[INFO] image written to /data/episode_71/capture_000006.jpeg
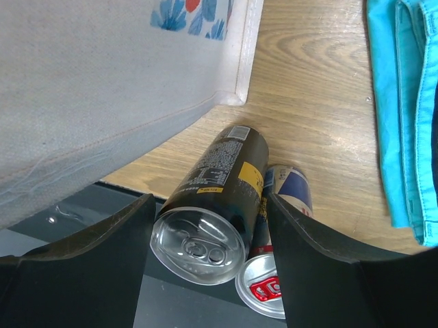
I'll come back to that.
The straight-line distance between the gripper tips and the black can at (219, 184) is 0.5 inches.
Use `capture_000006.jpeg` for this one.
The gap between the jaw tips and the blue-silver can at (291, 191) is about 3.5 inches.
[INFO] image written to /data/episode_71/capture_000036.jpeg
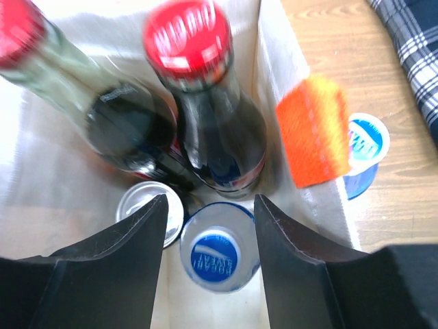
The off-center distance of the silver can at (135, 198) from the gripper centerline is 2.4 inches left.
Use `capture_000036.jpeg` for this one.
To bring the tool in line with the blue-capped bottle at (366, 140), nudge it right.
